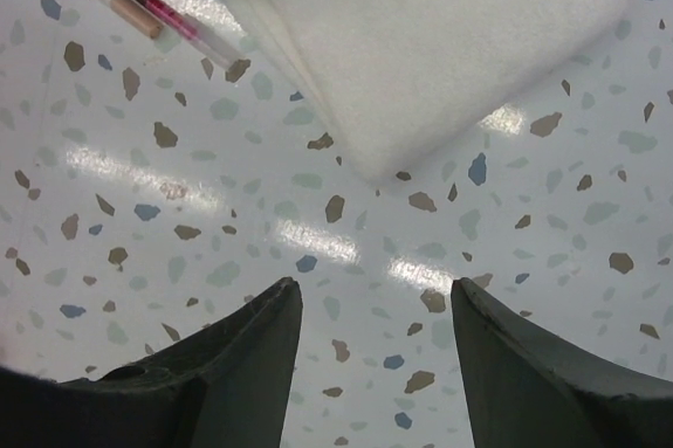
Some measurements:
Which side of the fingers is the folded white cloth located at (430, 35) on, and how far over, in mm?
right 31 mm

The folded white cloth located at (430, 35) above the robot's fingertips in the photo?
yes

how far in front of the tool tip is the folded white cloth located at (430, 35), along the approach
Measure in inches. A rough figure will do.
7 in

